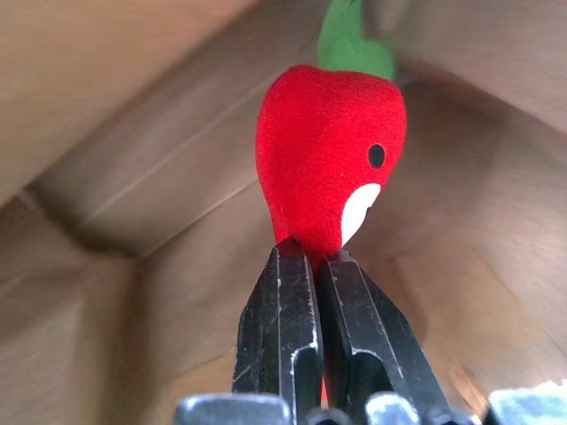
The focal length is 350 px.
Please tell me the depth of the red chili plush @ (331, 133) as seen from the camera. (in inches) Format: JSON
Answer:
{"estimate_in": 3.5}
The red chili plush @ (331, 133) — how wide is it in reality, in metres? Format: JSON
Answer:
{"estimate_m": 0.038}
